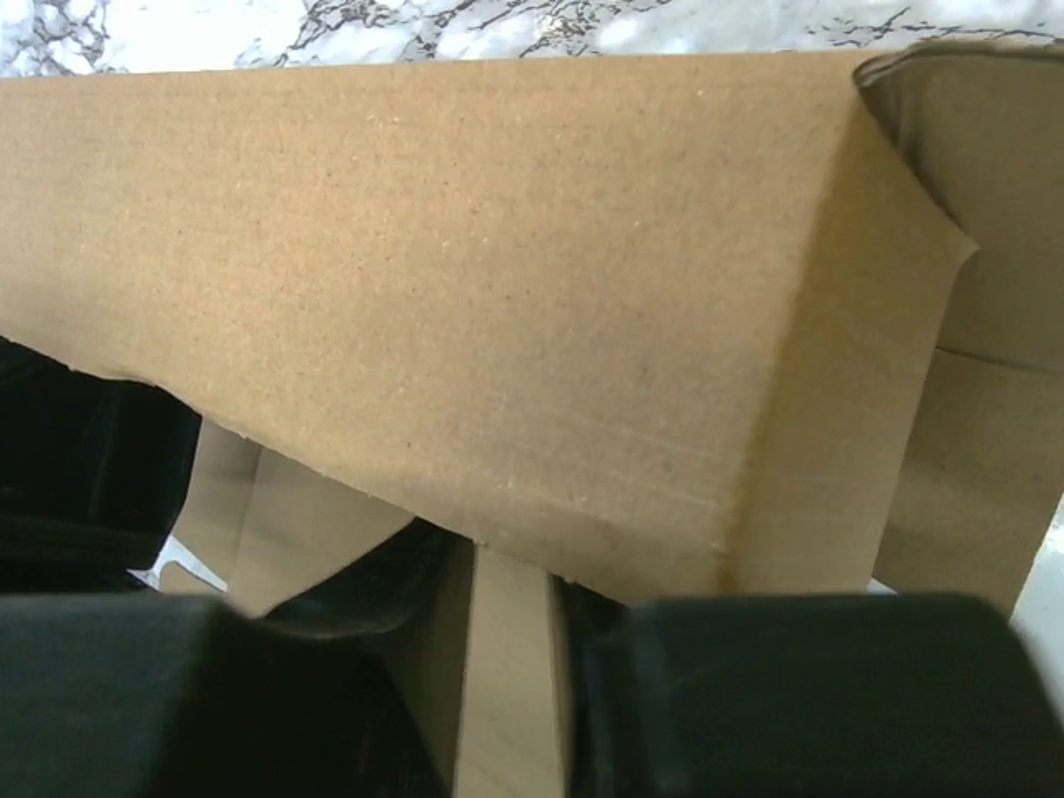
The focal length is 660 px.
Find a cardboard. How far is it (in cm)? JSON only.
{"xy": [604, 315], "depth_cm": 6.0}
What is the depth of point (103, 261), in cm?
10.6
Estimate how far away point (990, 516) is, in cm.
12.0
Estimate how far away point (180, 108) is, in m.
0.10
